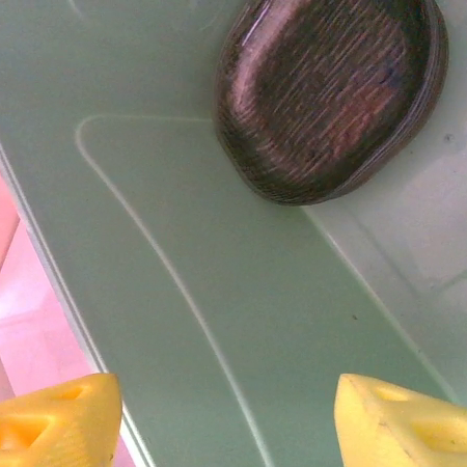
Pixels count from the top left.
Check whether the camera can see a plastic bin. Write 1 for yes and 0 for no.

1

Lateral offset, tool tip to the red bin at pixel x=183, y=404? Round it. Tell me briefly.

This image doesn't seem to have a red bin in it.

